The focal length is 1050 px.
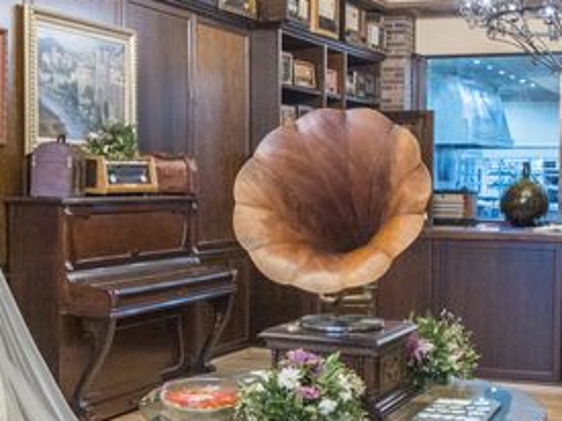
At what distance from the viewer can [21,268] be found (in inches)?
202

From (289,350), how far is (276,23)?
526 centimetres

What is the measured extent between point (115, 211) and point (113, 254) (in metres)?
0.22

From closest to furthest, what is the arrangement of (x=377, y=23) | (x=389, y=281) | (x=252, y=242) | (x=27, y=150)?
(x=252, y=242) → (x=27, y=150) → (x=389, y=281) → (x=377, y=23)

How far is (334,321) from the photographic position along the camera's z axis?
2635 mm

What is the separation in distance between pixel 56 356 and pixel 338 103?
4314 millimetres

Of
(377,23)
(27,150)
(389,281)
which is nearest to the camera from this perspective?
(27,150)

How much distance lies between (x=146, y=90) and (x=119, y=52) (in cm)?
41

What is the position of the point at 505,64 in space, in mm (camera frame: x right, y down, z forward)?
(2048, -1328, 9551)

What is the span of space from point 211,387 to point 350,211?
0.59 m

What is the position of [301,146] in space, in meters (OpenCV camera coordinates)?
(0.05, -0.16, 2.71)

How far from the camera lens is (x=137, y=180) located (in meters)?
5.53

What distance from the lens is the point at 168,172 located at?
19.1 ft

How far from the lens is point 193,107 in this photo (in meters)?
6.86

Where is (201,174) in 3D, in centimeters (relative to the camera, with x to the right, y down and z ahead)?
(-53, -23, 700)

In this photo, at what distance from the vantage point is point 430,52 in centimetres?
950

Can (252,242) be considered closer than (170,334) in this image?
Yes

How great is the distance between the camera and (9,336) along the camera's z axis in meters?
3.86

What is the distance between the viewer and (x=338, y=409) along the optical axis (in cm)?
238

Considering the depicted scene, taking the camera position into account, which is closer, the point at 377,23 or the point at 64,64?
the point at 64,64

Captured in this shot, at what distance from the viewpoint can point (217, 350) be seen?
715cm

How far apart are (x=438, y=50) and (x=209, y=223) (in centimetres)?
337

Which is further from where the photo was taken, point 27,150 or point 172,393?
point 27,150
